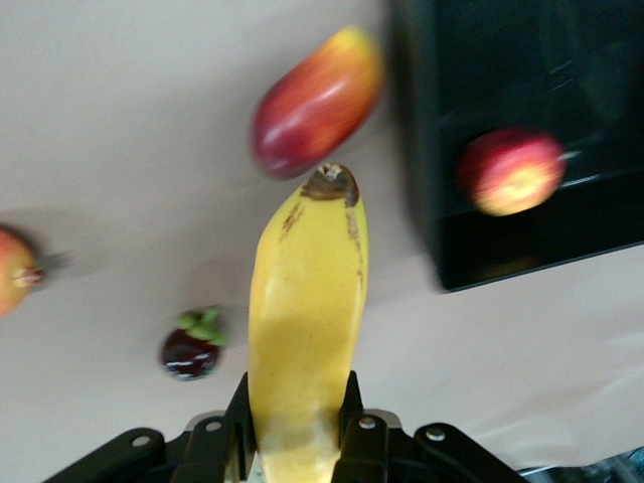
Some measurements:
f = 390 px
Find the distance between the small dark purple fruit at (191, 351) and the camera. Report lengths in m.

Approximately 0.383 metres.

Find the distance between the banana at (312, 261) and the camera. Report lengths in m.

Approximately 0.111 metres.

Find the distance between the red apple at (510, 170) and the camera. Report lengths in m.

Approximately 0.309 metres.

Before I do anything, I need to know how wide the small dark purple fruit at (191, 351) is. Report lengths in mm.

51 millimetres or so.

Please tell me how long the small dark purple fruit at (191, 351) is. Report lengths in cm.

Maybe 7.7 centimetres.

